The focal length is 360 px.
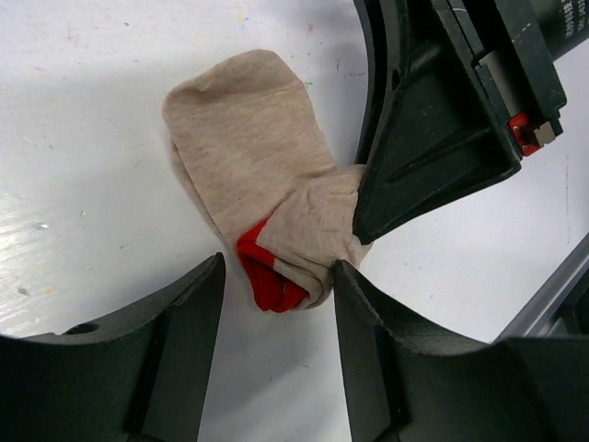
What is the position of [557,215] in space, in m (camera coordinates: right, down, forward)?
(0.260, -0.007, 0.350)

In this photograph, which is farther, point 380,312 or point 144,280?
point 144,280

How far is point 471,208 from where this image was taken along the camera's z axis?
0.909ft

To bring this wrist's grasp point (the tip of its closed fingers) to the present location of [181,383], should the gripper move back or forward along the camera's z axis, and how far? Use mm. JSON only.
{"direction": "back", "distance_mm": 55}

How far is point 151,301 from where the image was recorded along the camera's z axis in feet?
0.31

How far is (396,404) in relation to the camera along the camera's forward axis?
6.3 cm

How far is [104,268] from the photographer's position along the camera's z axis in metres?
0.14

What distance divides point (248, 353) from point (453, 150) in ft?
0.43

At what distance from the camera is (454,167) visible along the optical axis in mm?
164

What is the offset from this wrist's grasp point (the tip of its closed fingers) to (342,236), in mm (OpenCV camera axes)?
(29, -12, 17)

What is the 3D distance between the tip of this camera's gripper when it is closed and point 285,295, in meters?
0.02

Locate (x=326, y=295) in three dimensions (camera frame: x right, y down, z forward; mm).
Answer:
(15, 33, 167)

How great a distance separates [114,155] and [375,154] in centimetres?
11.3

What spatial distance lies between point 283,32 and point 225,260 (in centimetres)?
13.6

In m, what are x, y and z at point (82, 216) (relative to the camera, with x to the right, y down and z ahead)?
(-0.084, -0.003, 0.142)

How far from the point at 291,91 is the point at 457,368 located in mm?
169

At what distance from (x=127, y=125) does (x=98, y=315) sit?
80 mm

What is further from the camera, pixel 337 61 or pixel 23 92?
pixel 337 61

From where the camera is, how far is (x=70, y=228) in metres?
0.14

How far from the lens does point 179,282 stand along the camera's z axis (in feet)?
0.37

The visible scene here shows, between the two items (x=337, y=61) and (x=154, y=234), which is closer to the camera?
(x=154, y=234)

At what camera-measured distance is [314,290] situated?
162mm

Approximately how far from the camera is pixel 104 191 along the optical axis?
14.7 cm

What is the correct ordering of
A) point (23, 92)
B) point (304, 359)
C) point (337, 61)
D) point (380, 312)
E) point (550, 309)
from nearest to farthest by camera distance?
point (380, 312)
point (23, 92)
point (304, 359)
point (337, 61)
point (550, 309)

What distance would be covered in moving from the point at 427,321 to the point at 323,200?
0.09 m

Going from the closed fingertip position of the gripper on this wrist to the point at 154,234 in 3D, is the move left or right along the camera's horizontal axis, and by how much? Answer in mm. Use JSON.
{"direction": "left", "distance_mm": 54}

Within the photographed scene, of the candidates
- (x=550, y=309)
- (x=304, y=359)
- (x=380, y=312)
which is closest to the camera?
(x=380, y=312)
